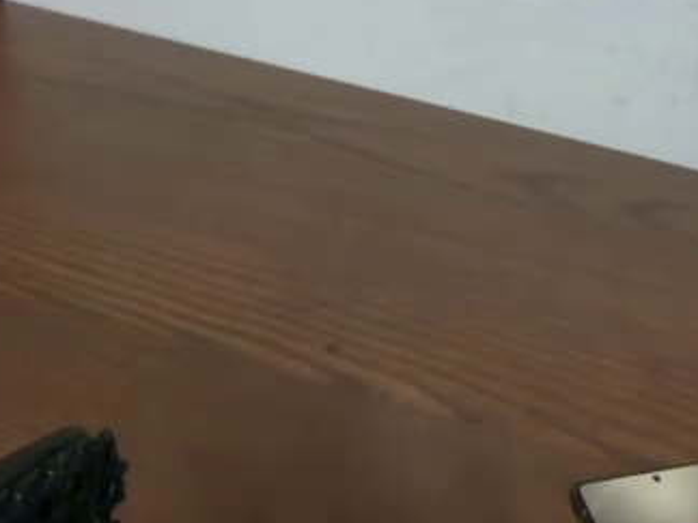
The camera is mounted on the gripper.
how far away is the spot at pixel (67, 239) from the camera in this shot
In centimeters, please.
40.0 centimeters
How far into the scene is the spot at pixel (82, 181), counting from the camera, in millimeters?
450 millimeters
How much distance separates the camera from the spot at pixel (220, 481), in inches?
11.2 inches
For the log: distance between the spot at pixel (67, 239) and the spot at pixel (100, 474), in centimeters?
31.7 centimeters
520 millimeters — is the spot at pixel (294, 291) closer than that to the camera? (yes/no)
yes
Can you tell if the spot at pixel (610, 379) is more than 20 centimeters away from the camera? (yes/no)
yes
